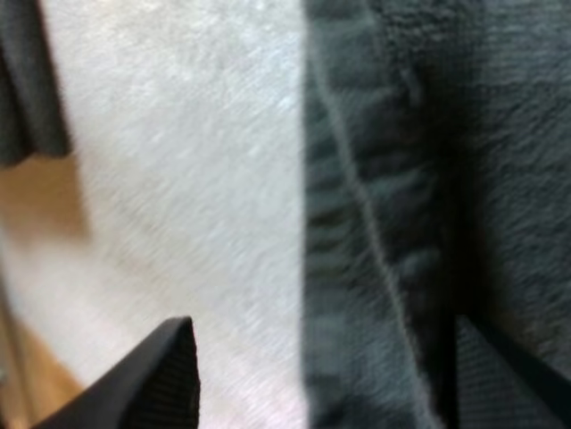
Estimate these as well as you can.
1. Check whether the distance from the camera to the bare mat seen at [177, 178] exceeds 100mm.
yep
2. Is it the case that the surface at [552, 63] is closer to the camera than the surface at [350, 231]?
yep
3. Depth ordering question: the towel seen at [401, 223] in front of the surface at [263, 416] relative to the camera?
yep
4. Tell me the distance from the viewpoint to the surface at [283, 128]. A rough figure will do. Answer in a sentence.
From the viewpoint of this photo, the surface at [283, 128] is 183mm away.
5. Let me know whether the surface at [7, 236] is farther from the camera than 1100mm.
nope
